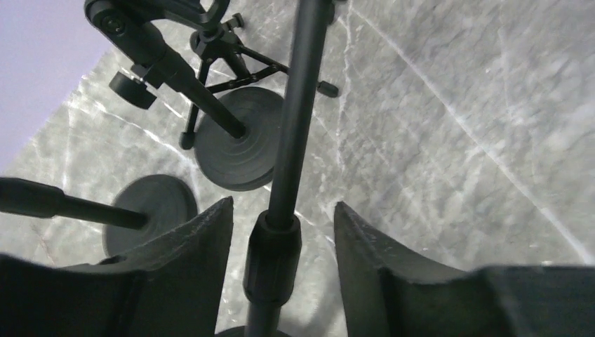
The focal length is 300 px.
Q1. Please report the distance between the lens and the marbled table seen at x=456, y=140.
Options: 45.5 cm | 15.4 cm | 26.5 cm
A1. 26.5 cm

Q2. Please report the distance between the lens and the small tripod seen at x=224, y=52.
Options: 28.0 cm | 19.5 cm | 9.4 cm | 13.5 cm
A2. 28.0 cm

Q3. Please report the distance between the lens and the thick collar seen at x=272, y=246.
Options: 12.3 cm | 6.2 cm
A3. 12.3 cm

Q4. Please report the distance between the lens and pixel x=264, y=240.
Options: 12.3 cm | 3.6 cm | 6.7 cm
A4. 12.3 cm

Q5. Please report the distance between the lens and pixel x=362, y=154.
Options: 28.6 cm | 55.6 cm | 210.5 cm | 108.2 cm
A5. 28.6 cm

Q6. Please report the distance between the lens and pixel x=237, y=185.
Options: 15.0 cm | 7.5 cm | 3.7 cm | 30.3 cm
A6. 30.3 cm

